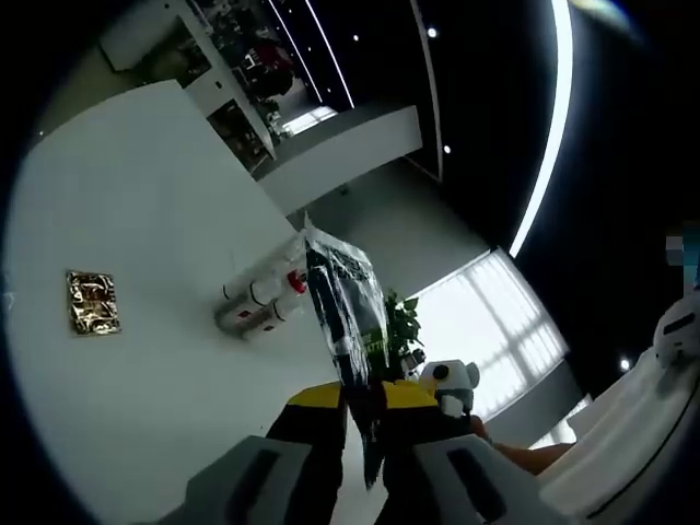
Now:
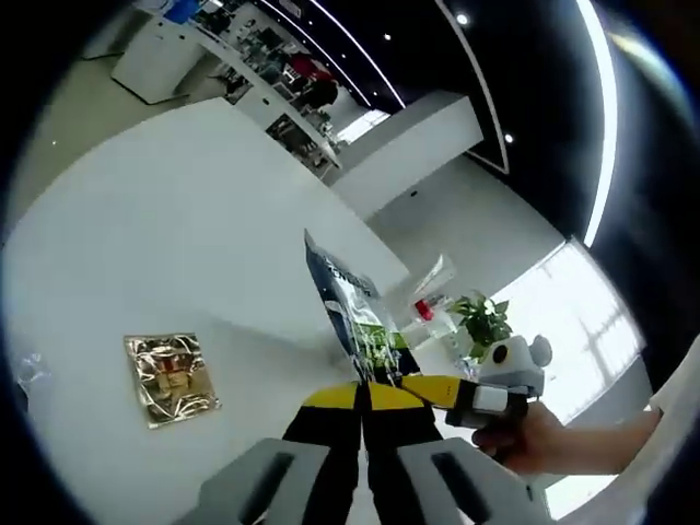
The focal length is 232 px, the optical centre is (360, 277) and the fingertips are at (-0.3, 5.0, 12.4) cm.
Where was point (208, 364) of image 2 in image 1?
[117, 300]
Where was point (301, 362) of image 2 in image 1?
[194, 318]
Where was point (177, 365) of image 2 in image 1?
[97, 296]
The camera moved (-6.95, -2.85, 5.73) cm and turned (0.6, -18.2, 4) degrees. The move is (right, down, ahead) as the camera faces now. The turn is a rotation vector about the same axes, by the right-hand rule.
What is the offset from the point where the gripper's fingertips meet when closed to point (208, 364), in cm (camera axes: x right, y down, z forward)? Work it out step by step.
Match in image 1: (117, 300)
Lens distortion: significant, but it mostly cancels in the depth
Corrected for the turn = (117, 300) rotated by (-0.6, 18.2, -4) degrees = (237, 308)
Shift in y = 308 − 364 = -56 px
Pixels from centre = 308 − 277 = 31 px
Depth = (focal length × move down − pixels from centre × move ahead) / shift = (232 × (-2.85) − 31 × 5.73) / (-56) = (-661.2 − 177.63) / (-56) = -838.83 / (-56) = 15.0 cm
Right of the camera ≈ -12.5 cm
Down from the camera ≈ 7.2 cm
From the fingertips = (right, down, depth) − fingertips = (-12.5, 7.2, 15.0) − (-0.3, 5.0, 12.4) = (-12.2, 2.2, 2.6) cm
If I closed now, would that point be between the fingertips? no
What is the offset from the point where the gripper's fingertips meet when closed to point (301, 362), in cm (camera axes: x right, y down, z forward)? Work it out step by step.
Match in image 1: (194, 318)
Lens distortion: too large to triangulate
Estimated depth ≈ 23.4 cm
Right of the camera ≈ -6.4 cm
Down from the camera ≈ 9.2 cm
From the fingertips = (right, down, depth) − fingertips = (-6.4, 9.2, 23.4) − (-0.3, 5.0, 12.4) = (-6.1, 4.2, 11.0) cm
If I closed now, would that point be between the fingertips? no
